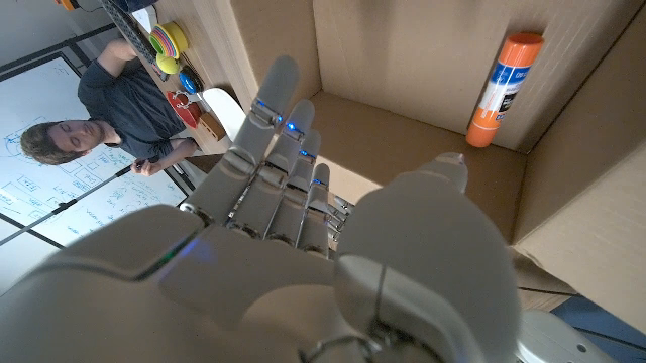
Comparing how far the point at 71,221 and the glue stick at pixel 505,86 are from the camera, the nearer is the glue stick at pixel 505,86.
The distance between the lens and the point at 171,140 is 123.8 cm.
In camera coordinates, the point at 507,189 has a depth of 24.2 cm.
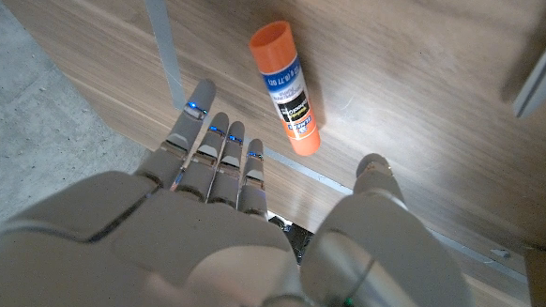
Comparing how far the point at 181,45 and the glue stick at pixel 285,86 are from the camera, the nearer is the glue stick at pixel 285,86.
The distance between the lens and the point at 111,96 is 31.6 cm.
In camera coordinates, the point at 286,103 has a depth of 14.9 cm.
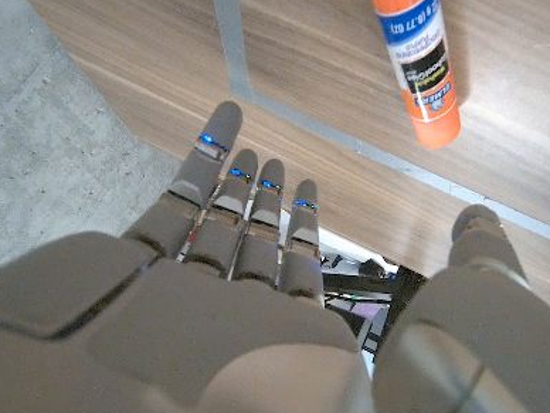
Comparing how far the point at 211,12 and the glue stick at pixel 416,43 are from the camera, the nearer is the glue stick at pixel 416,43.
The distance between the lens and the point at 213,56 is 25.8 cm.
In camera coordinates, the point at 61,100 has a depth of 41.5 cm.
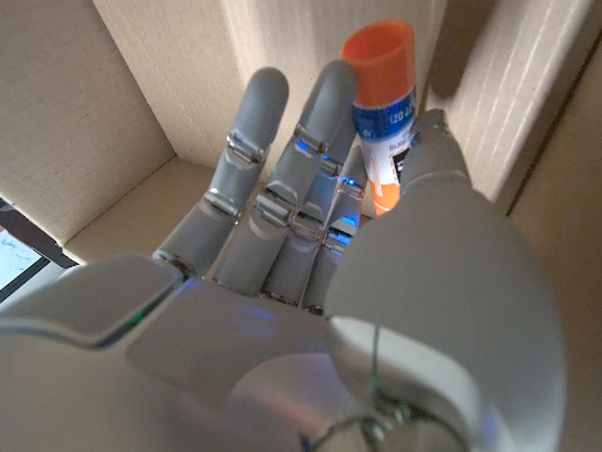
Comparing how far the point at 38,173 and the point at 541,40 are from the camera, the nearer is the point at 541,40.
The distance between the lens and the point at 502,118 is 12.3 cm.
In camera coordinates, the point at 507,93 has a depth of 11.6 cm.
